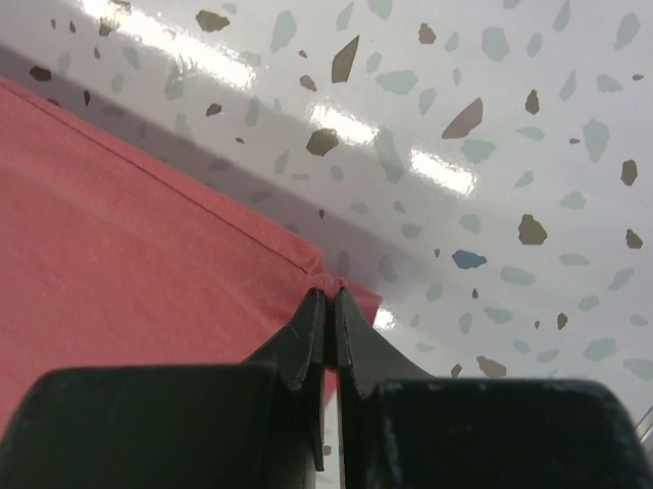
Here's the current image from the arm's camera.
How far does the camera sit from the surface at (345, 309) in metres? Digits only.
0.119
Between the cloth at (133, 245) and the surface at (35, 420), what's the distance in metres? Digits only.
0.230
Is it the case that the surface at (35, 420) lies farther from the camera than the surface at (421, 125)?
no
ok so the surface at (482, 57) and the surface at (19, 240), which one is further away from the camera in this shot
surface at (19, 240)
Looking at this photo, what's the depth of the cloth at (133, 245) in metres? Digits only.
0.239
